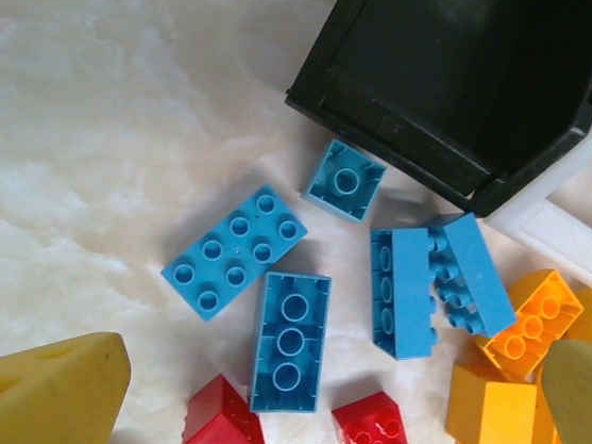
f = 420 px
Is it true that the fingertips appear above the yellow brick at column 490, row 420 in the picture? yes
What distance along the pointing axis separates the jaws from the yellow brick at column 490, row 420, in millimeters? 73 millimeters
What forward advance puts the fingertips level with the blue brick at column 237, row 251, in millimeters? 97 millimeters
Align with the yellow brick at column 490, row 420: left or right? right
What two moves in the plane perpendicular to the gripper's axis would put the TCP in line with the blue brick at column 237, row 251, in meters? left by 0.046 meters and down by 0.034 meters
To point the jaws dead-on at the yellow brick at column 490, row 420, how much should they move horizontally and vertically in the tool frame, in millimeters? right by 79 millimeters and down by 119 millimeters
